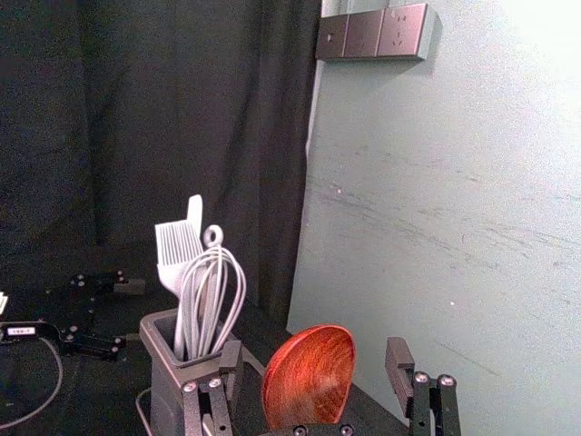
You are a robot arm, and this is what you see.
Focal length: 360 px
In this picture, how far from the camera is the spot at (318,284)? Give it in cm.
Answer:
Estimated at 97.3 centimetres.
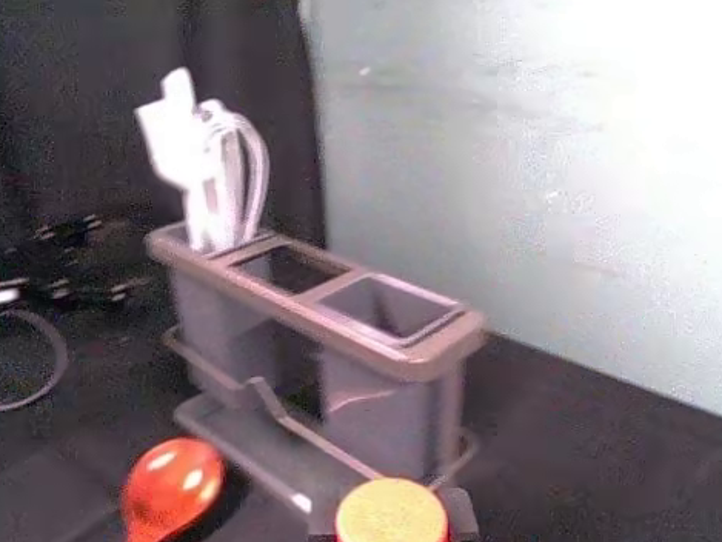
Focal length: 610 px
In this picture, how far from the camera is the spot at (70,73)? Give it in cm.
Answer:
Estimated at 87.2 centimetres.
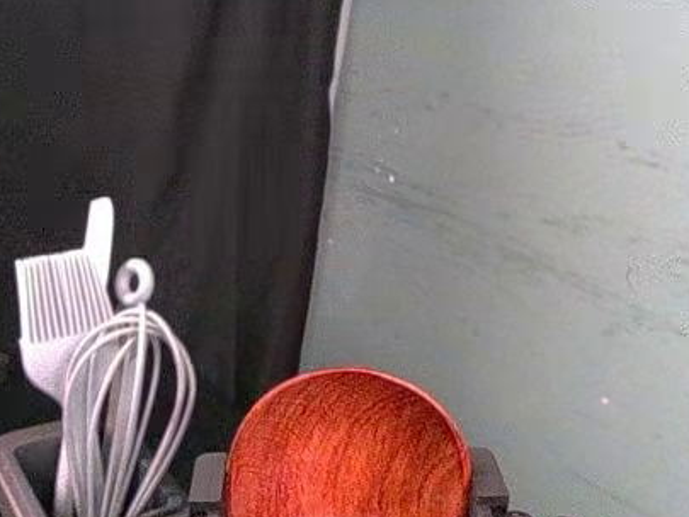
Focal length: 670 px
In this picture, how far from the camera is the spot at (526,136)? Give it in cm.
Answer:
Estimated at 73.4 centimetres.
